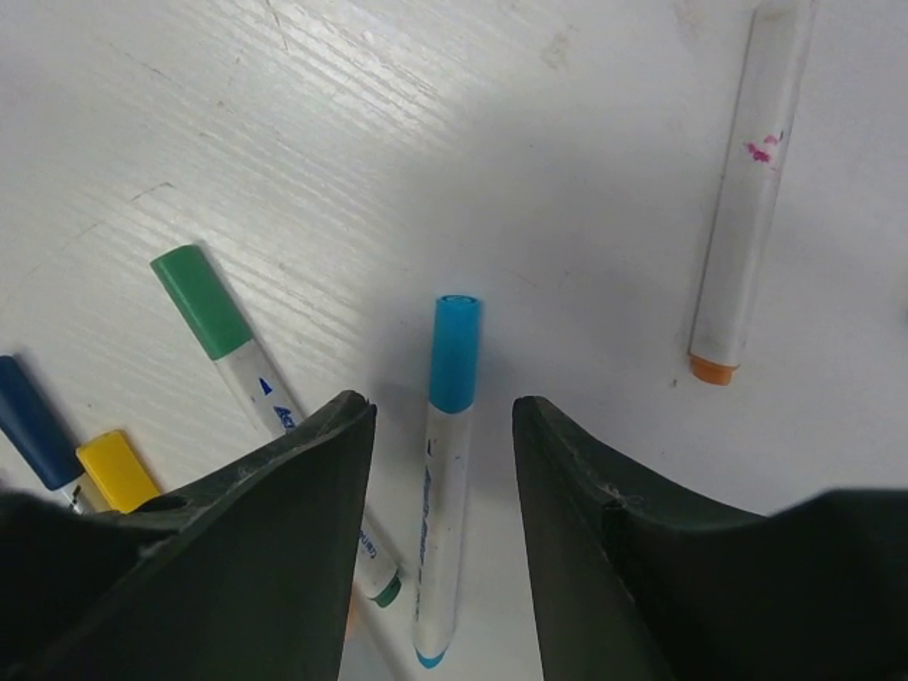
1. Which direction, right or left, must x grow across the image so that the blue cap at column 458, row 312 gets a larger x than the orange cap at column 717, row 375?
Left
2. Would nudging the green cap at column 185, row 270 a little to the left in the camera's view make the gap between the green cap at column 185, row 270 and the gripper larger or smaller?
Larger
3. Suppose I rotate this shot 90° clockwise to make it portrait. Will the blue cap at column 458, row 312 sit higher or lower in the frame than the orange cap at column 717, row 375?
Higher
